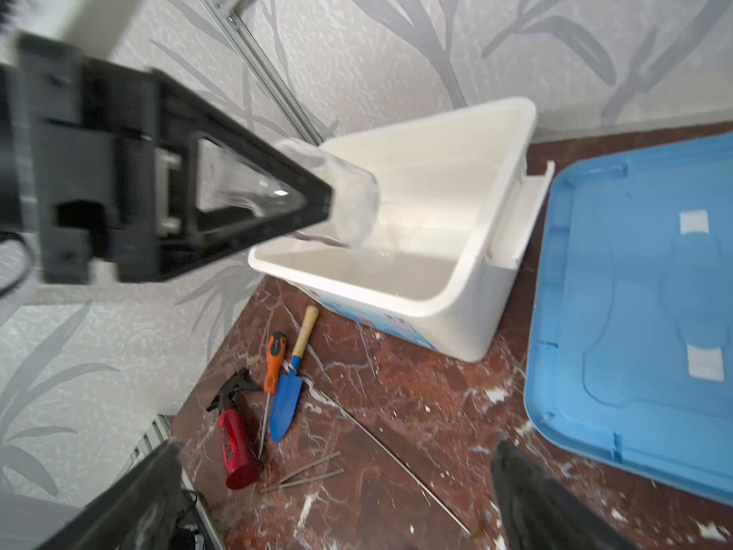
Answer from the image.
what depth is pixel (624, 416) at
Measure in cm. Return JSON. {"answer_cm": 29.6}
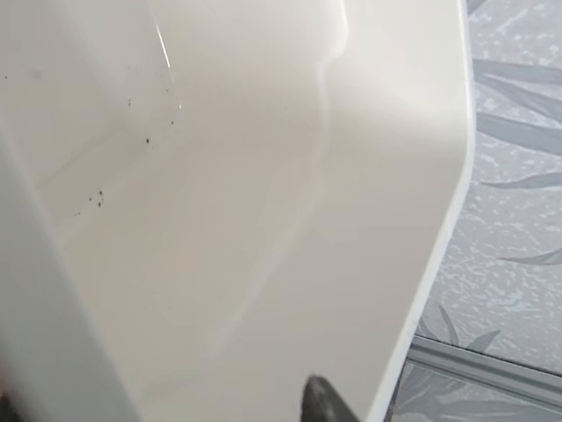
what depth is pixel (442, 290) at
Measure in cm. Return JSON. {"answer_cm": 75.2}
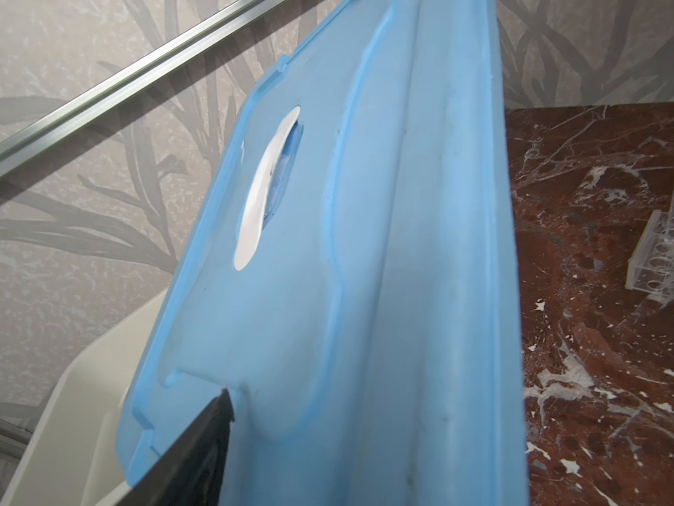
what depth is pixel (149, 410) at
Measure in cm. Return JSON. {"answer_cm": 15.1}
